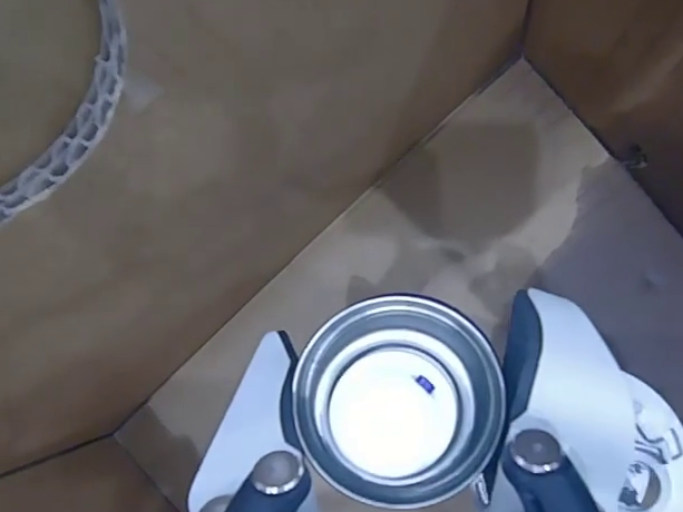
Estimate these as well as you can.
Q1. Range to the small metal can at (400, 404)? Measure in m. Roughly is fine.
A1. 0.10m

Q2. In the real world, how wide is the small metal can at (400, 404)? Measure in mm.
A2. 40mm

